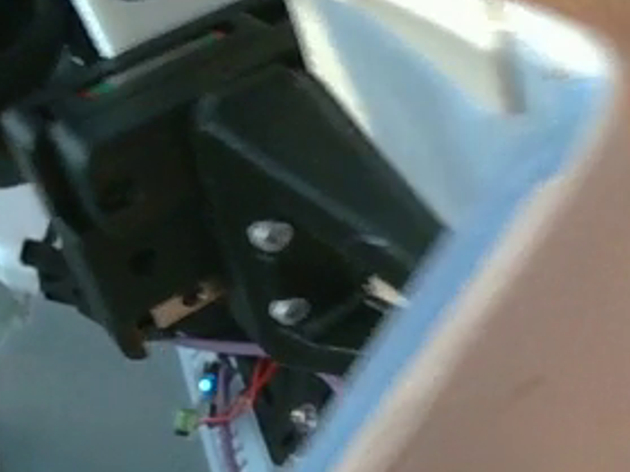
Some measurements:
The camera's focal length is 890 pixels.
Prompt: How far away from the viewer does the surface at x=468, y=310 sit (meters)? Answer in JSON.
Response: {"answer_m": 0.070}

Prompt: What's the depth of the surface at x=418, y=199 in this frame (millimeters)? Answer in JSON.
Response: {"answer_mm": 148}

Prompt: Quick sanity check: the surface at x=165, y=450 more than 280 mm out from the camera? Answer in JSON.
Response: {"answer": true}

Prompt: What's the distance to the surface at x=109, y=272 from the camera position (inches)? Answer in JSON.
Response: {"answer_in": 7.0}

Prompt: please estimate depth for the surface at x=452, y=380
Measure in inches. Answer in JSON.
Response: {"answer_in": 2.7}

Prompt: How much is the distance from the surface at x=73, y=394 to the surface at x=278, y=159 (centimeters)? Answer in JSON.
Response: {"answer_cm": 58.2}

